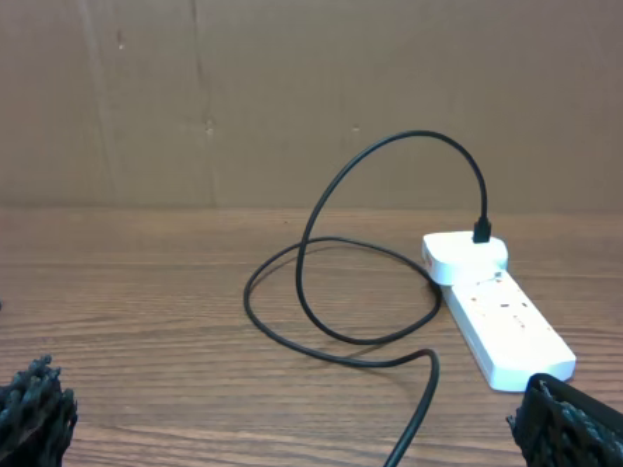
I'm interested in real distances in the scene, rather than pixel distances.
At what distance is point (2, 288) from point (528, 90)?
2.056ft

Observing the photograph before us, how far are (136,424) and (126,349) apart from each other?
0.271 ft

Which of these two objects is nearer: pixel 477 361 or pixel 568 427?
pixel 568 427

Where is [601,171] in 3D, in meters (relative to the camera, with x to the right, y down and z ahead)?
(0.366, -0.078, 0.579)

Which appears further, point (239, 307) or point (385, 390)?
point (239, 307)

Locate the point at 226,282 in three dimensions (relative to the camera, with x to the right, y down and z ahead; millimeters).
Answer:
(-87, 50, 465)

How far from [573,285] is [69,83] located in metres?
0.634

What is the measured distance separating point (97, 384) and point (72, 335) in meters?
0.074

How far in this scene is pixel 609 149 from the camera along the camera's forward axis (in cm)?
56.5

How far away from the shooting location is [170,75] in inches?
22.23

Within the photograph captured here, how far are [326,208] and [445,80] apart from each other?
21.9 centimetres

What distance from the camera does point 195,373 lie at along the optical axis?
35.1cm

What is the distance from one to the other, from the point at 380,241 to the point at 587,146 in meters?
0.287

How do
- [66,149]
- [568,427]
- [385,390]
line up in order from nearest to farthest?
[568,427], [385,390], [66,149]

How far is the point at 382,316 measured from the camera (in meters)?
0.409

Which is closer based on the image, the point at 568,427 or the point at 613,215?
the point at 568,427

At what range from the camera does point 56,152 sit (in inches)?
24.59

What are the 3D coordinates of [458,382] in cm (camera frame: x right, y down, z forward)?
(10.8, 11.0, 33.9)

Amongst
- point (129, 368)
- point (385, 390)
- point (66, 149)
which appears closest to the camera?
point (385, 390)

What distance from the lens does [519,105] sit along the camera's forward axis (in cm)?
55.0

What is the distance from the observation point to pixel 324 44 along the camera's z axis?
536mm

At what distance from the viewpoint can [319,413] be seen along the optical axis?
316 mm

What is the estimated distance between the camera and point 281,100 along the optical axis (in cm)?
56.9
